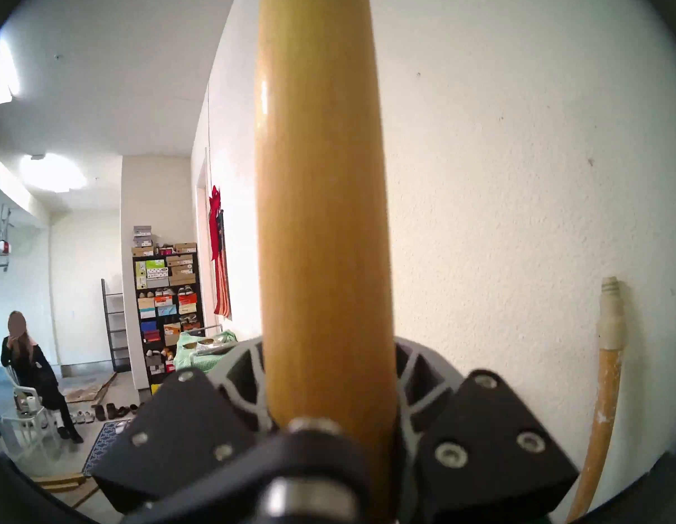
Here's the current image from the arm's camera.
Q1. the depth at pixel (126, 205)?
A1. Around 314.1 centimeters.

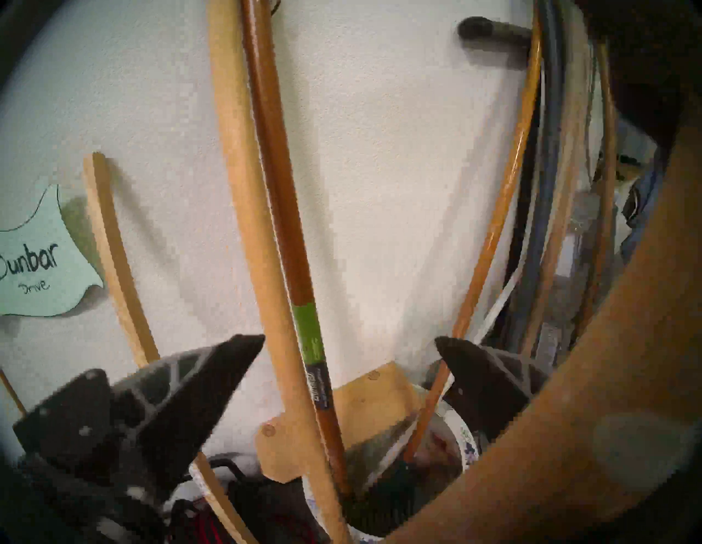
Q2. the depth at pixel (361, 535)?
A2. Around 40.3 centimeters.

